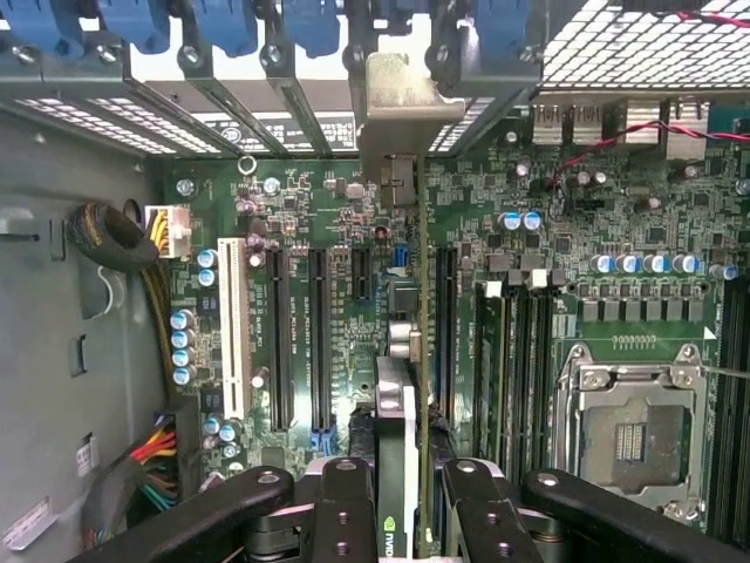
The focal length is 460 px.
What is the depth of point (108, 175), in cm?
18.7
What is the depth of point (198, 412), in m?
0.227
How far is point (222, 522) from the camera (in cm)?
8.4
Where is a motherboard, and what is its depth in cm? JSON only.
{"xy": [577, 282], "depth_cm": 22.6}
